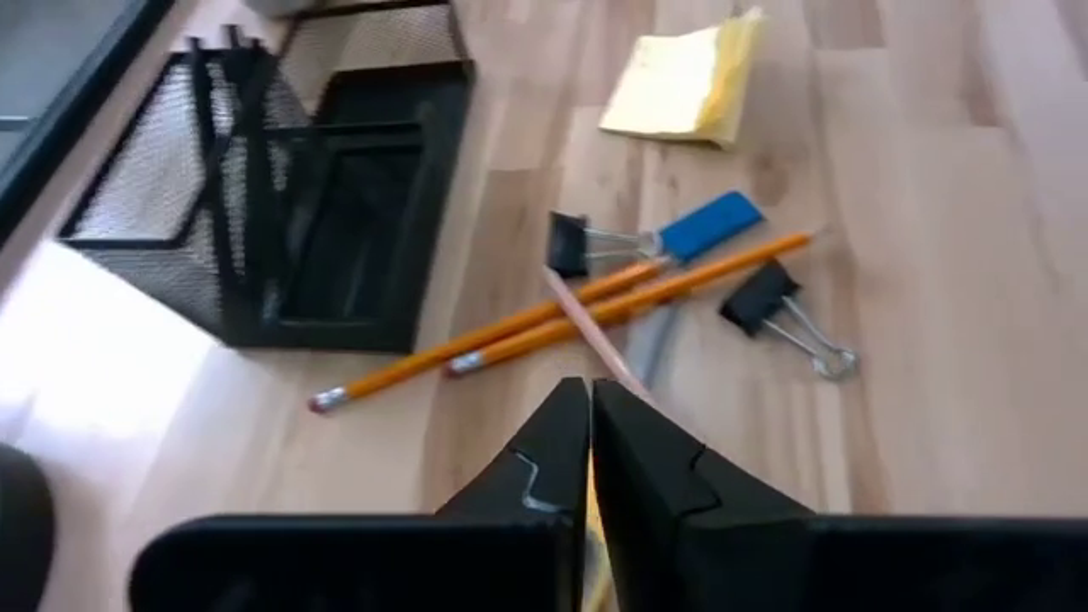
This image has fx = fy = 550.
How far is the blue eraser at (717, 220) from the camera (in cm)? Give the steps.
True size: about 4.9 cm
Edge pixels: (664, 252), (749, 202)
Size in the image = sqrt((749 - 664)^2 + (252 - 202)^2) = 99 px
Distance = focal length * true size / size in the image = 550 * 4.9 / 99 = 27.2 cm
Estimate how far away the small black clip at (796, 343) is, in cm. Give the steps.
True size: about 5.2 cm
Edge pixels: (745, 283), (826, 379)
Size in the image = sqrt((826 - 745)^2 + (379 - 283)^2) = 126 px
Distance = focal length * true size / size in the image = 550 * 5.2 / 126 = 22.7 cm
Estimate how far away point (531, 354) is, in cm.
25.3
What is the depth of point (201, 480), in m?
0.247
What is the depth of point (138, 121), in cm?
23.1
